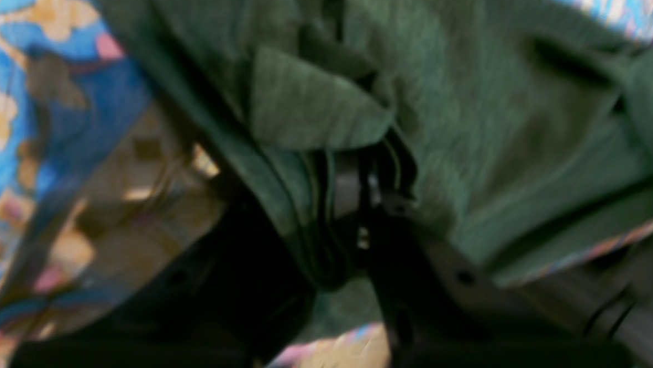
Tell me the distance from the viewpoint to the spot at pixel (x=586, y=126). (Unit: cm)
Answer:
15.9 centimetres
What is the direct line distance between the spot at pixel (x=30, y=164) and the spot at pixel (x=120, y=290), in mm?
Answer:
52 millimetres
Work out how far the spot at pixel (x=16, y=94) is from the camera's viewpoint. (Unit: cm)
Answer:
8.1 centimetres
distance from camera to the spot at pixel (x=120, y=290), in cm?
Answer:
11.2 centimetres
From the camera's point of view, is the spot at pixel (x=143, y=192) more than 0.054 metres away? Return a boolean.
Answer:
true
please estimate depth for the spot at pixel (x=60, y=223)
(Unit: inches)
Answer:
3.8 inches
